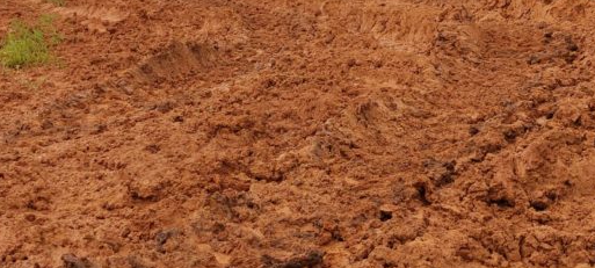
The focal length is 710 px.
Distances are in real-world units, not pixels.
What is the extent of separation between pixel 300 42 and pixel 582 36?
2.43 metres

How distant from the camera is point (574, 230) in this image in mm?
3170

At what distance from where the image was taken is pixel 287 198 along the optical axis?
3.57 metres

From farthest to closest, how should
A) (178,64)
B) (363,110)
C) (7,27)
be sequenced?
(7,27), (178,64), (363,110)

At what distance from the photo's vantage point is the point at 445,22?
21.3 feet

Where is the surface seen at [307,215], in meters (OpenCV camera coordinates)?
(0.05, 0.39, 3.42)

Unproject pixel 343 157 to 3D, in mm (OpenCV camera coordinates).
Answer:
(264, 129, 4020)

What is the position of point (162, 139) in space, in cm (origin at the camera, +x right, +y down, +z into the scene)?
(-82, 3, 433)

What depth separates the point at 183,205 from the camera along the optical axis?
11.6 feet

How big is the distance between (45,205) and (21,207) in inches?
4.6

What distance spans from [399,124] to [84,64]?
2.83m

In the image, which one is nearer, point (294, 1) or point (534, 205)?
point (534, 205)

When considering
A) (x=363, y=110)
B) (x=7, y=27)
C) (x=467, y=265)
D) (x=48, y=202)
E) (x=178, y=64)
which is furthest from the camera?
(x=7, y=27)

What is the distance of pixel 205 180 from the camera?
3759 mm

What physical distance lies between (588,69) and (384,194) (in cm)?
251

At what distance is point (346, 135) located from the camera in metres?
4.22

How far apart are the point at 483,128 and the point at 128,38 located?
353 cm

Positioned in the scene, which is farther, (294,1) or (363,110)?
(294,1)

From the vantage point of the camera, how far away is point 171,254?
3.15 metres

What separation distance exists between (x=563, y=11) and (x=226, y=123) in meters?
3.92

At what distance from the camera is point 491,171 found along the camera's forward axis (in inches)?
146

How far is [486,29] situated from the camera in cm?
628

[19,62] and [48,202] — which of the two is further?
[19,62]
